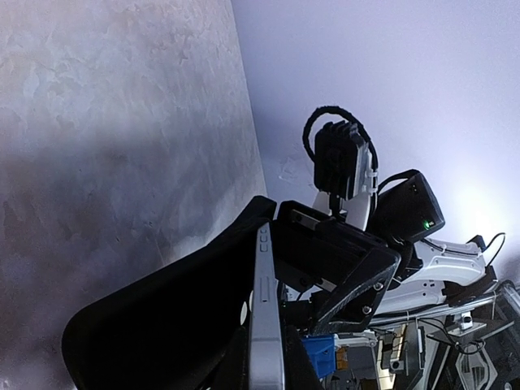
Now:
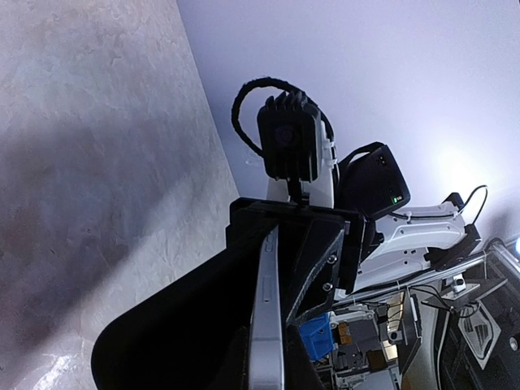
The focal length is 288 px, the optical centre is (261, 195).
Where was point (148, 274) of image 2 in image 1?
hidden
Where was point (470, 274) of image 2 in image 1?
[477, 313]
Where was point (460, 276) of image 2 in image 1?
[468, 314]
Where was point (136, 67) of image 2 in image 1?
[199, 71]
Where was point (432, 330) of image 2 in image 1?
[429, 366]
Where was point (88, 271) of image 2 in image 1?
[146, 263]
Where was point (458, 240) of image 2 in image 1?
[477, 279]
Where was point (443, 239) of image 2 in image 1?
[465, 275]
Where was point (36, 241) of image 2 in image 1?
[104, 227]
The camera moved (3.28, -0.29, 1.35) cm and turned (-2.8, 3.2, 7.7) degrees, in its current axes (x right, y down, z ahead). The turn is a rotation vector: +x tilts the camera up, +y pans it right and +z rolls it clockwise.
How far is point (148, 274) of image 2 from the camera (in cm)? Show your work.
In image 1: hidden, so can't triangulate
Depth ≈ 22.6 cm
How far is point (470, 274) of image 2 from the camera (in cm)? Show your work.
In image 1: (477, 313)
Lens distortion: too large to triangulate
Depth ≈ 77.3 cm
